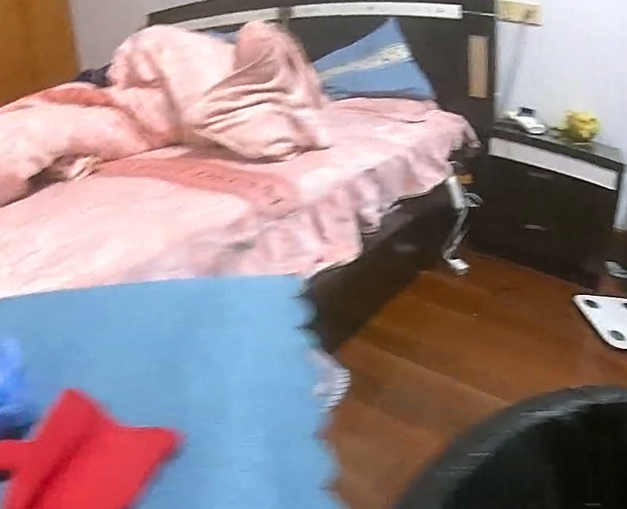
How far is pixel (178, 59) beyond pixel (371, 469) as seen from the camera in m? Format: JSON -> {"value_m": 0.326}
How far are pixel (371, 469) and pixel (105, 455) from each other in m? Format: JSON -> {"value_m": 0.737}
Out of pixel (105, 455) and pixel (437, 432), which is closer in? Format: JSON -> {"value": "pixel (105, 455)"}
